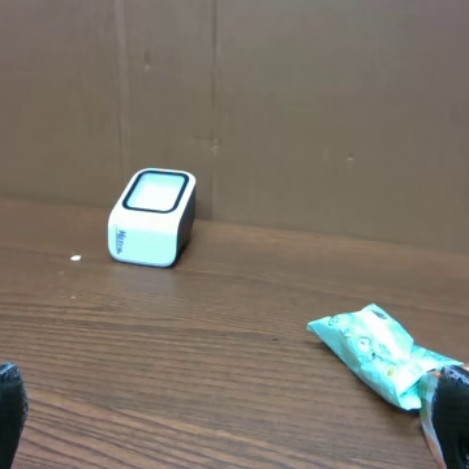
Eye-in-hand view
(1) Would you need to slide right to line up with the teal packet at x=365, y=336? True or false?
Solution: True.
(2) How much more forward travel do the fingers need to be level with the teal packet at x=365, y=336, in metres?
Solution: 0.216
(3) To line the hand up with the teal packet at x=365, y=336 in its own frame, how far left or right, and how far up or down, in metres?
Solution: right: 0.115 and down: 0.156
